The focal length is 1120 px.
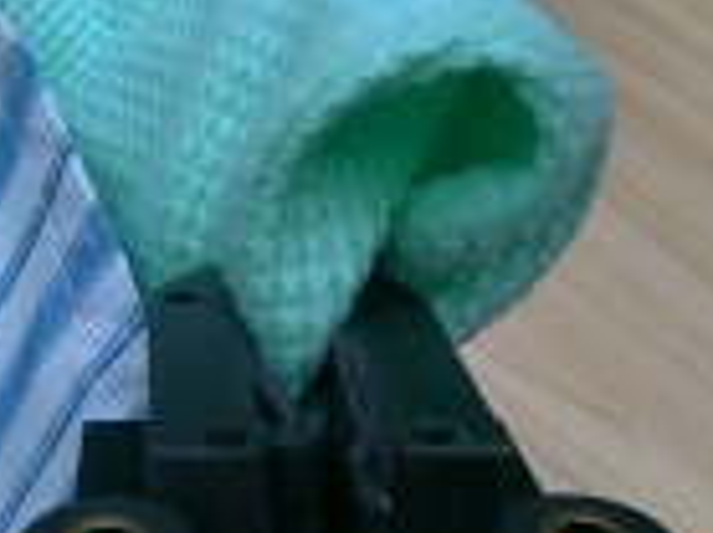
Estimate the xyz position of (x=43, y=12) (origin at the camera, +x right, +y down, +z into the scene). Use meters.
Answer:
(-0.034, -0.028, 0.118)

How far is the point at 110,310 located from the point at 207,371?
2.2 centimetres

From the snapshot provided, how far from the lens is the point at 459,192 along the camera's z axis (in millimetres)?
98

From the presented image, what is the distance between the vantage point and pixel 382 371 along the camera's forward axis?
0.279 feet

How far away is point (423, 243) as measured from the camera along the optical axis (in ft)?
0.324

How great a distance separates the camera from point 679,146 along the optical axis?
372mm

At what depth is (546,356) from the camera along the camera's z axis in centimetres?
31.1

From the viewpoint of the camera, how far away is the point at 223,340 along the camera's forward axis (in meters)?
0.087

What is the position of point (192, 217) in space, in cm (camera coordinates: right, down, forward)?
(-1.5, -0.4, 9.7)

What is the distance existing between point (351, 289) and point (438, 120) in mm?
16

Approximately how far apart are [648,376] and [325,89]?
0.239 metres

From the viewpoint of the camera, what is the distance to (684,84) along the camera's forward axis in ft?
1.286

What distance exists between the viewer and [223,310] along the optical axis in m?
0.092

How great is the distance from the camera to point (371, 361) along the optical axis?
0.087m

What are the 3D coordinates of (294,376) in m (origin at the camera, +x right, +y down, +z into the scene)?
(-0.005, 0.009, 0.092)

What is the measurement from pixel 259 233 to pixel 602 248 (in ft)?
0.853
